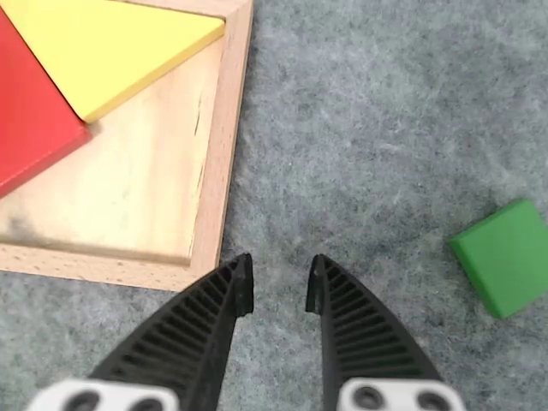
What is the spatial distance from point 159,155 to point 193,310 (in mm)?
81

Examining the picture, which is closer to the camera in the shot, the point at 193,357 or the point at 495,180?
the point at 193,357

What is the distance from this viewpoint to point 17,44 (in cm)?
15.8

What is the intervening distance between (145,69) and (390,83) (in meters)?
0.105

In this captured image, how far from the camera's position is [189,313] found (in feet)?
0.327

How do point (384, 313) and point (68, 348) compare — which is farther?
point (68, 348)

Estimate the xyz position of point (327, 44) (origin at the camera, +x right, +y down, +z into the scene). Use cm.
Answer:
(2.6, -6.9, 17.2)

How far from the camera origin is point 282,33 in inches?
6.75

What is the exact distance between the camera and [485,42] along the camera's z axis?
0.175 m

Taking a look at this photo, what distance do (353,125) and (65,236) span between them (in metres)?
0.129

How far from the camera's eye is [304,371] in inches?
6.27

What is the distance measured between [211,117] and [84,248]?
0.075 metres

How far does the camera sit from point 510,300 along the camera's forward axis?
0.513 ft

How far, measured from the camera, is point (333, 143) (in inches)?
6.63

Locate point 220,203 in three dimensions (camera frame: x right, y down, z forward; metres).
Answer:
(-0.020, 0.001, 0.155)

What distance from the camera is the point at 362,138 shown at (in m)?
0.169

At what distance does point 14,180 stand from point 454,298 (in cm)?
18.5

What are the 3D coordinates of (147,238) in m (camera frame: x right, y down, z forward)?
(-0.050, 0.015, 0.160)

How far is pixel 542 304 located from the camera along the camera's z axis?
16.5 centimetres

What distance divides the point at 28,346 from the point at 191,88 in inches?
4.89
